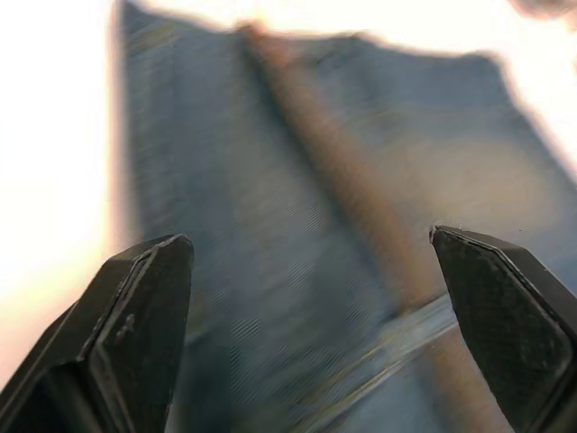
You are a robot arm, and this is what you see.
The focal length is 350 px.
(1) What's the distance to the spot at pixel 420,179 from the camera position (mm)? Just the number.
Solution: 211
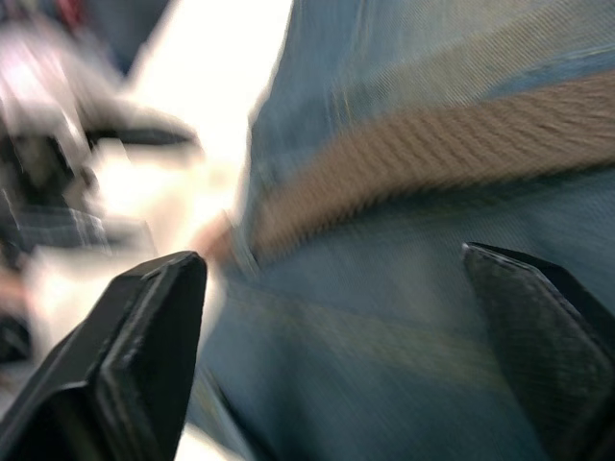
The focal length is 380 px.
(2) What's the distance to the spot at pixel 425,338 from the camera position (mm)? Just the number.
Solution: 108
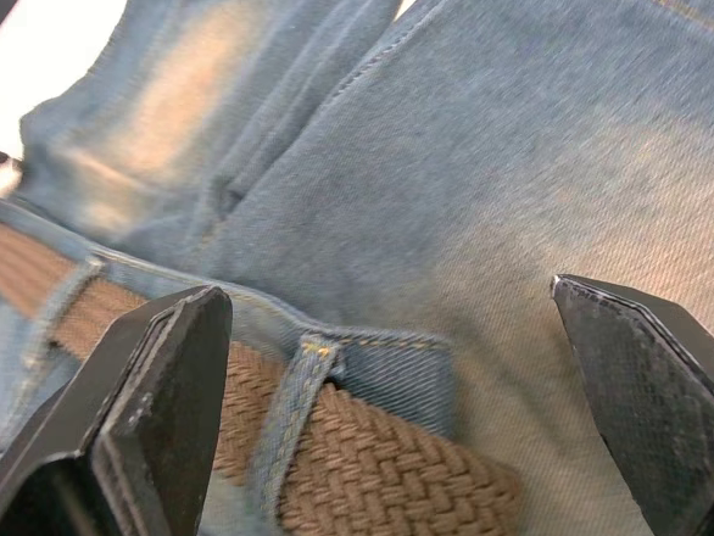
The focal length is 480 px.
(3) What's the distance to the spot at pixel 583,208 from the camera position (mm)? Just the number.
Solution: 121
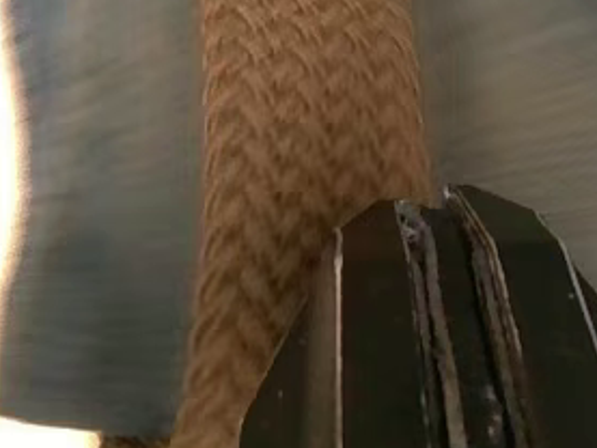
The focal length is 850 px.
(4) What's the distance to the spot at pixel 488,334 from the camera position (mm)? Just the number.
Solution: 67
